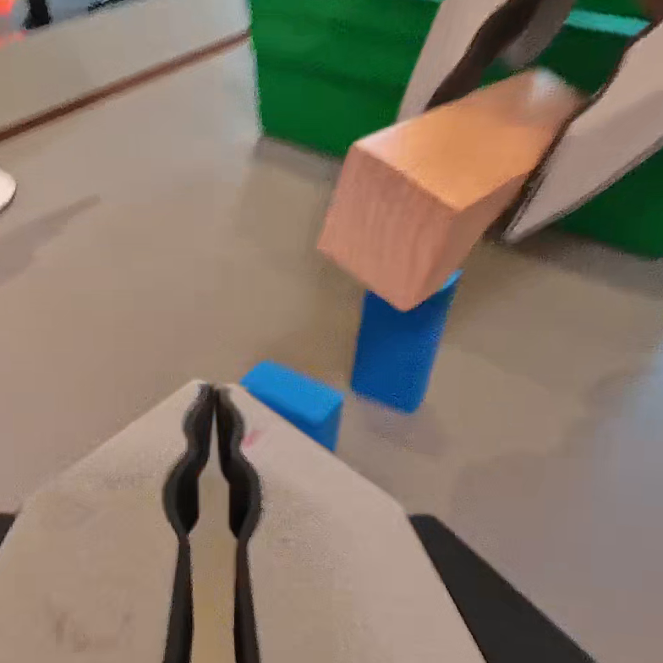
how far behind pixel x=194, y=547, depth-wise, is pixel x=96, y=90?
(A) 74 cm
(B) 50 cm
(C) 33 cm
(C)
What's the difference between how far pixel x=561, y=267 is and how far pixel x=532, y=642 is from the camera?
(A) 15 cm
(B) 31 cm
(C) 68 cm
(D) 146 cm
(B)
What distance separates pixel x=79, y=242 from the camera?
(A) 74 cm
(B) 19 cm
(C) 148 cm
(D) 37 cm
(D)
